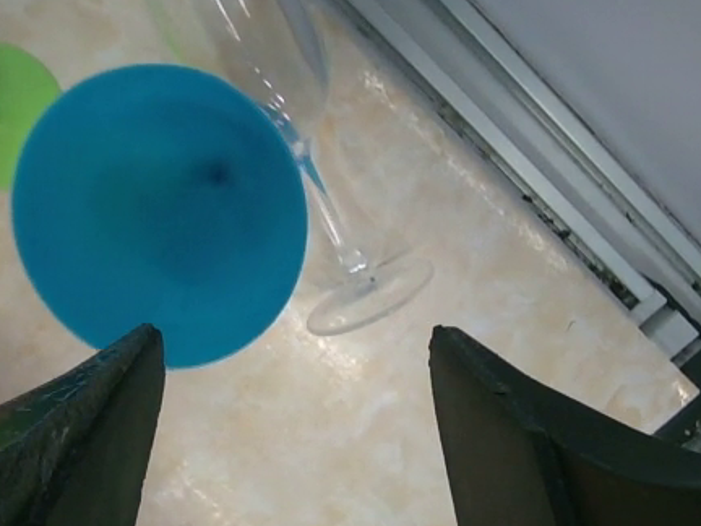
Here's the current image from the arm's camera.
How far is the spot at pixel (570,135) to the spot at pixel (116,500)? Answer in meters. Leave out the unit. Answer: 0.343
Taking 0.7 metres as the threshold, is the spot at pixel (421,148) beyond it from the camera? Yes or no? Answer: No
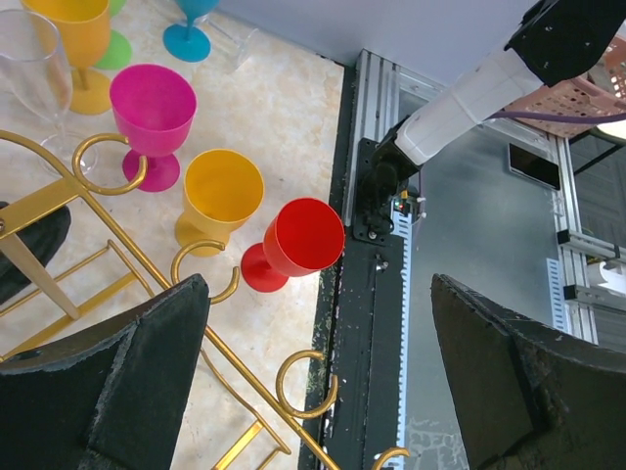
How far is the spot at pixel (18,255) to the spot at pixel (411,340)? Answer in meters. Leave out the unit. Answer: 0.540
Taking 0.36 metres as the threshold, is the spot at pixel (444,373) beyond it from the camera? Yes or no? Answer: Yes
